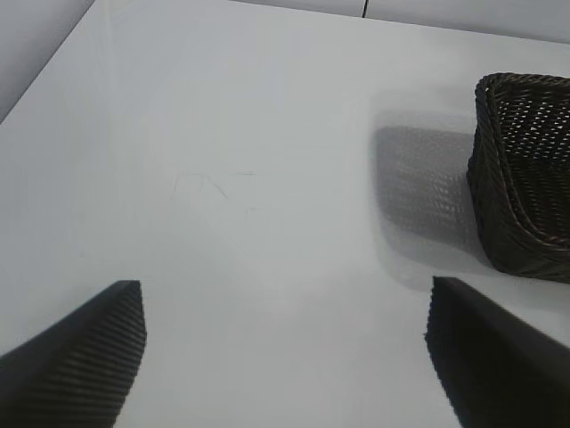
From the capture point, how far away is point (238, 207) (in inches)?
16.96

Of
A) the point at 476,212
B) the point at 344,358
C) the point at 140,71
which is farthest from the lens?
the point at 140,71

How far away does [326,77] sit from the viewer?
21.87 inches

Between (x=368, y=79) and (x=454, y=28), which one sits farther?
(x=454, y=28)

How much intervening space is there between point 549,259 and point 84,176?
40.3cm

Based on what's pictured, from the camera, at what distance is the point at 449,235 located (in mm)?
433

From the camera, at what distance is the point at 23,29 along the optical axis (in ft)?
1.736

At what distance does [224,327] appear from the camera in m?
0.358

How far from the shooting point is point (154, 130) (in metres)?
0.479

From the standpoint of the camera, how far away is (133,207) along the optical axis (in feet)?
1.374

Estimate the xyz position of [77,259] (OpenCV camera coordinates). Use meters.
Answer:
(-0.175, 0.047, 0.380)

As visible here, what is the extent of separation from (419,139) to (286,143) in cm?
14.7

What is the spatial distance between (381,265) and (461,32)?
1.317ft

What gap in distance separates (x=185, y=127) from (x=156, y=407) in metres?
0.276

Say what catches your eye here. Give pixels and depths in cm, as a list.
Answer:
- basket [526, 178]: 48.0 cm

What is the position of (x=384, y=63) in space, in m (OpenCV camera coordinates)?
(0.118, -0.174, 0.581)

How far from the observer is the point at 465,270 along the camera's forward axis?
0.412m

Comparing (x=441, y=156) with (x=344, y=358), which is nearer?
(x=344, y=358)
